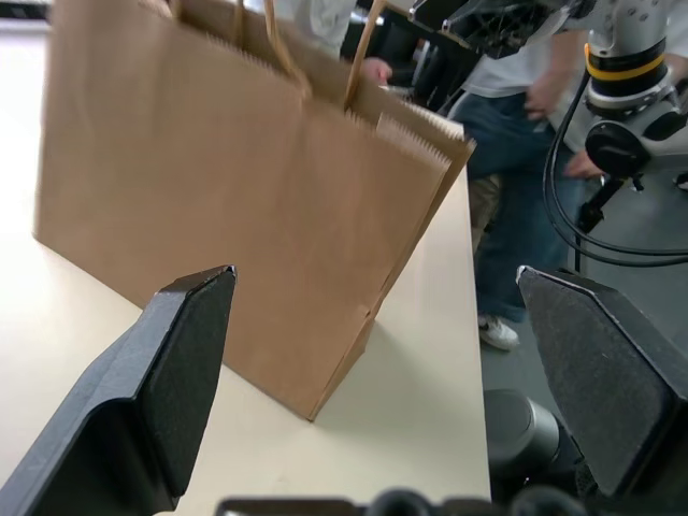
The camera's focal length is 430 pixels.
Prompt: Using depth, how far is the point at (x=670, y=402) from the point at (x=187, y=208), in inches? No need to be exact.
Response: roughly 8 in

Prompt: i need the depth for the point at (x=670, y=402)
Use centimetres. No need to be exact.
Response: 6 cm, roughly.

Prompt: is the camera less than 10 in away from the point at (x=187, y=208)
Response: yes

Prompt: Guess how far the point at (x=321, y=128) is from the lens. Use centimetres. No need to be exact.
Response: It's roughly 18 cm from the lens.

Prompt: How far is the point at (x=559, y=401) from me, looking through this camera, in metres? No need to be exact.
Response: Depth: 0.09 m.

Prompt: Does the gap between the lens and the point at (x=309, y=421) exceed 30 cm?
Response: no

